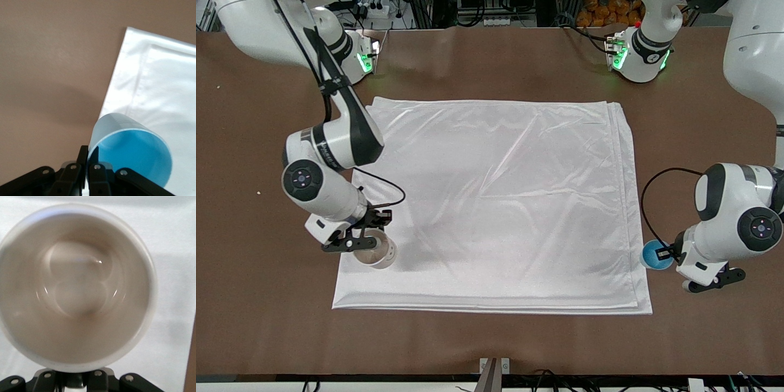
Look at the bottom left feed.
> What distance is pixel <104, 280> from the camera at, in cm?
16.9 cm.
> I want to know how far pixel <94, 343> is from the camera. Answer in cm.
13.2 cm.
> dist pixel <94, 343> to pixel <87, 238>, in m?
0.086 m.
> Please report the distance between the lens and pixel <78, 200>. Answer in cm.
27.1 cm.
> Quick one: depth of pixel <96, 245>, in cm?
16.0 cm.
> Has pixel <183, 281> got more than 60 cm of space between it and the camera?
No.
